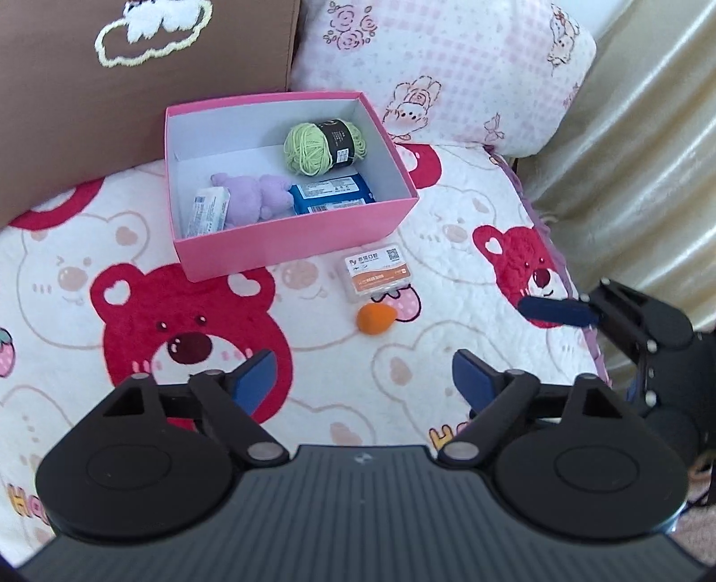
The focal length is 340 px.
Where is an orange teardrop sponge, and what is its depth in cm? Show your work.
Location: (374, 318)
Edge pixels: (356, 318), (395, 318)
Span in pixels = 395 - 356 = 39 px
True span ~ 4.9 cm
Distance = focal length * true span / span in pixels = 340 * 4.9 / 39 = 42.7 cm
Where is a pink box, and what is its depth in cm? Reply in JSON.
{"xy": [235, 136], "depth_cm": 43.1}
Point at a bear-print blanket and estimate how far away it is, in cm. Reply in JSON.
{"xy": [98, 301], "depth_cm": 31.7}
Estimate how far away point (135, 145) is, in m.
0.357
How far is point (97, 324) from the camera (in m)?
0.308
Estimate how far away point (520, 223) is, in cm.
58.8
